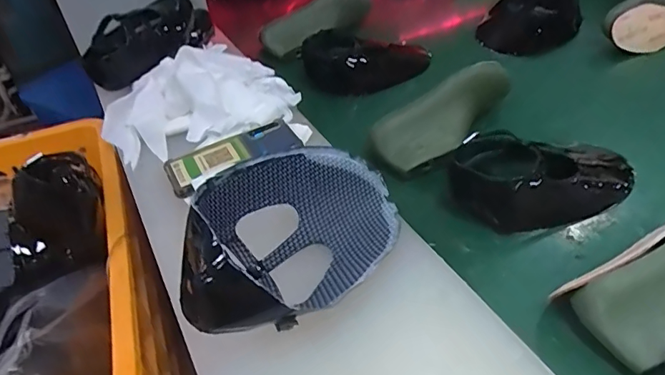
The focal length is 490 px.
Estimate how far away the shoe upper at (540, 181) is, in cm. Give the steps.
Opposite edges: (448, 166), (627, 197)
Physical span ~ 21.1 cm
Span in pixels = sqrt((627 - 448)**2 + (197 - 166)**2) = 182 px
Depth = focal length * physical span / span in pixels = 490 * 21.1 / 182 = 56.8 cm
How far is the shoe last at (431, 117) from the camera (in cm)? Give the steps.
Opposite edges: (378, 157), (509, 78)
Physical span ~ 20.6 cm
Span in pixels = sqrt((509 - 378)**2 + (157 - 78)**2) = 153 px
Depth = focal length * physical span / span in pixels = 490 * 20.6 / 153 = 66.0 cm
